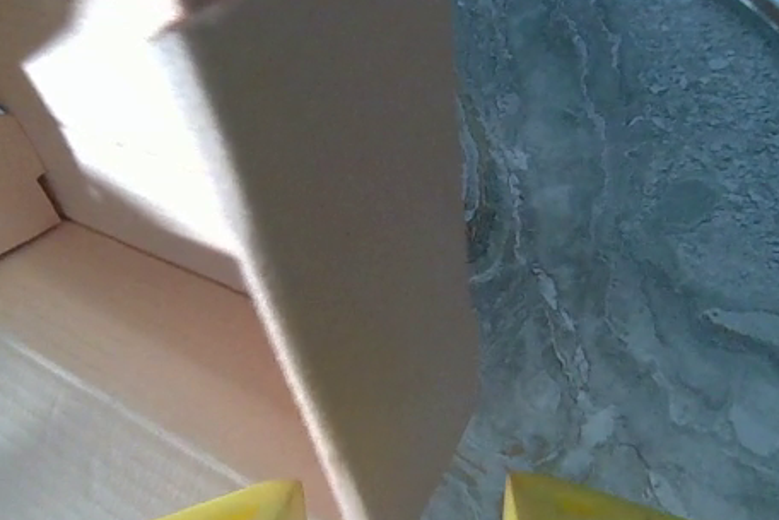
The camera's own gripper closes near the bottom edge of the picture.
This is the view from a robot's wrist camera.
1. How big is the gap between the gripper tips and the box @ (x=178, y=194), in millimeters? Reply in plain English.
approx 98 mm
